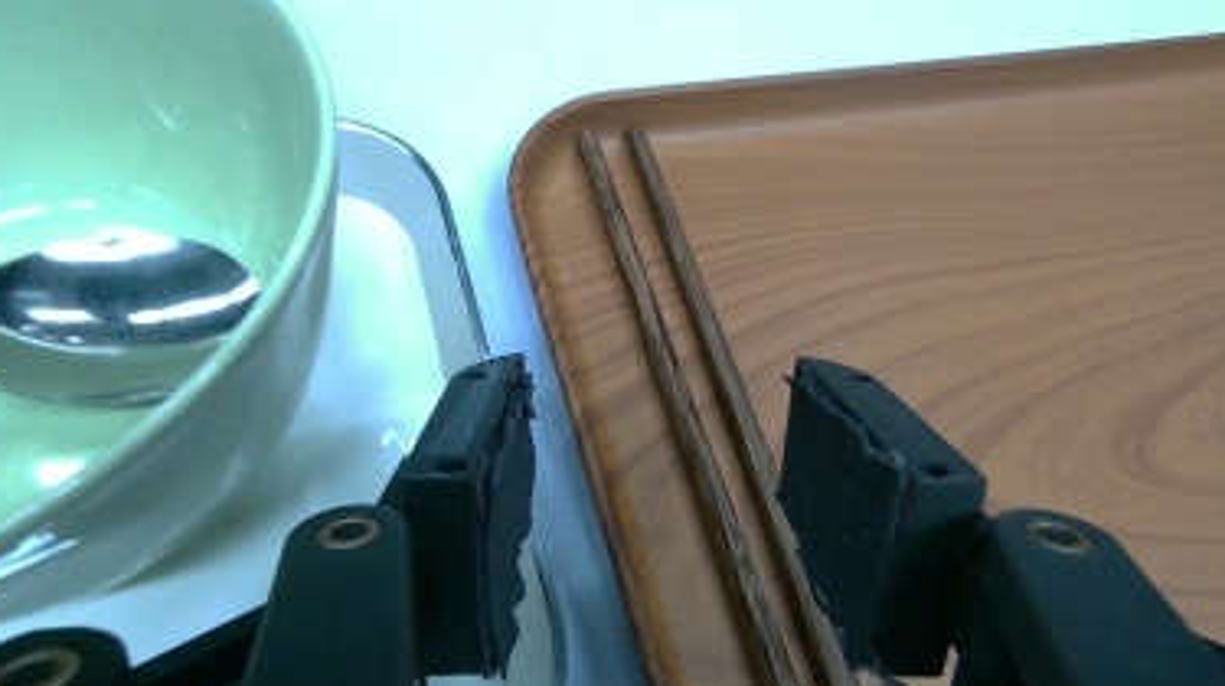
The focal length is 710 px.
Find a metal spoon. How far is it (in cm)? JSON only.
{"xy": [86, 325], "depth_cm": 11.9}
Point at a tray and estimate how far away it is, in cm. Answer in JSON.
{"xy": [984, 227], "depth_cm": 19.5}
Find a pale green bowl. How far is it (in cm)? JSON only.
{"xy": [125, 112], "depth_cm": 13.4}
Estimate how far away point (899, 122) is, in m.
0.209
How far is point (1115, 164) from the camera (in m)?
0.213
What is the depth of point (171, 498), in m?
0.092
